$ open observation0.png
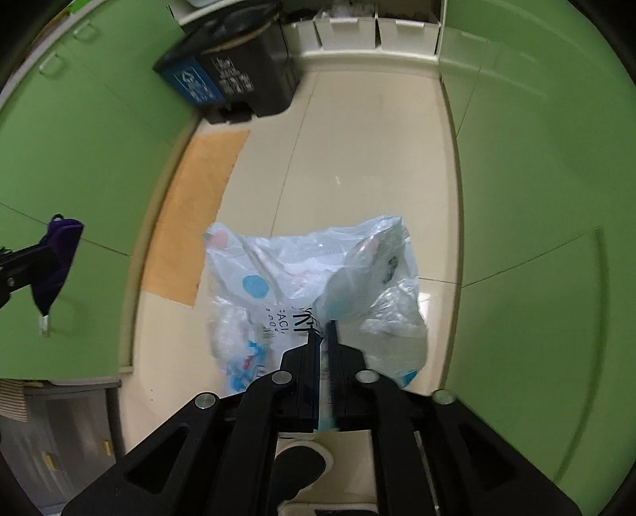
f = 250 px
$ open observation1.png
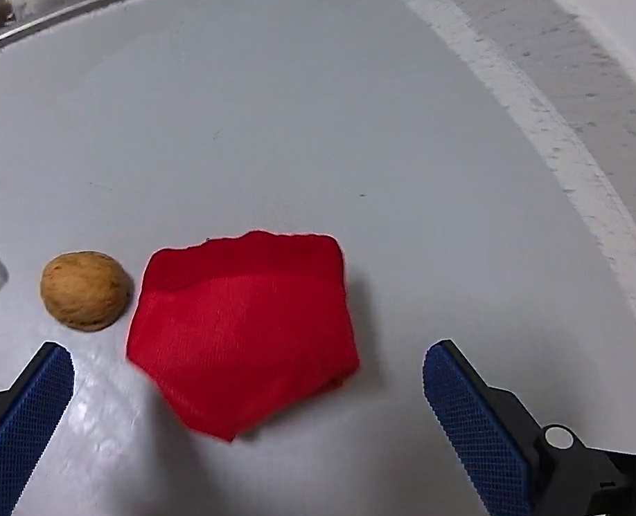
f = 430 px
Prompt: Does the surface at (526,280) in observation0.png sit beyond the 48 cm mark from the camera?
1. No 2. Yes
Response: 1

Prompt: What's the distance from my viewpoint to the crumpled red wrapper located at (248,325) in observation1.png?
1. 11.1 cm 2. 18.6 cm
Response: 1

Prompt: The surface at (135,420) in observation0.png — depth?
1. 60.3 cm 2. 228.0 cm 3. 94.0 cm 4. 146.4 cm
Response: 1

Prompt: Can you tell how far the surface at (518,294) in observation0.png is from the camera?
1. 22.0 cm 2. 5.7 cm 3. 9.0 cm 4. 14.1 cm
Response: 1

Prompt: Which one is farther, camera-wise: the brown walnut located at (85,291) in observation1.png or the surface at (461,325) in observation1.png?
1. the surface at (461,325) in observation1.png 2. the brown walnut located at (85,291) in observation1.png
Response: 1

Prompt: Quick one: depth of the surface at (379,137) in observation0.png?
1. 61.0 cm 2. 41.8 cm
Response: 1

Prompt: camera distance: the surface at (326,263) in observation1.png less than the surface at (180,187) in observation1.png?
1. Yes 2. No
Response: 1

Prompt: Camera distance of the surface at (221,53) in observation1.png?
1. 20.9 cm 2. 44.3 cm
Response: 1

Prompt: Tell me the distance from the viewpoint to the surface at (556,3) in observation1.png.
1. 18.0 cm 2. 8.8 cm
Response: 1

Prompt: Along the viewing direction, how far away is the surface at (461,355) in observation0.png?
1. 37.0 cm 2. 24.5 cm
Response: 1

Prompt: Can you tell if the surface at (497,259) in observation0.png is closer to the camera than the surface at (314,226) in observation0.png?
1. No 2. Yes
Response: 2

